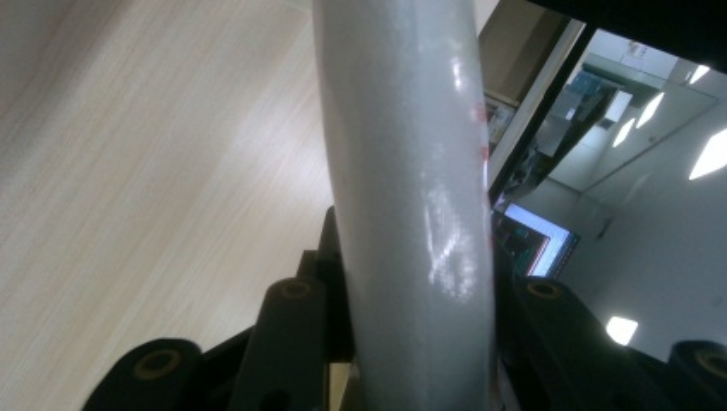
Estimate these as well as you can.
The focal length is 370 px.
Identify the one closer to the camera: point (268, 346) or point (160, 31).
point (268, 346)

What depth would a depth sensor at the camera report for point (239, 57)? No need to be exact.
0.22 m

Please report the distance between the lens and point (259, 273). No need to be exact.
0.41 m

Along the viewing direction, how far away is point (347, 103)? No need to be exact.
0.06 m

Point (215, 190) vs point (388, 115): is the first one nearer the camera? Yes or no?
no

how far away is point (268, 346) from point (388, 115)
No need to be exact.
0.04 m

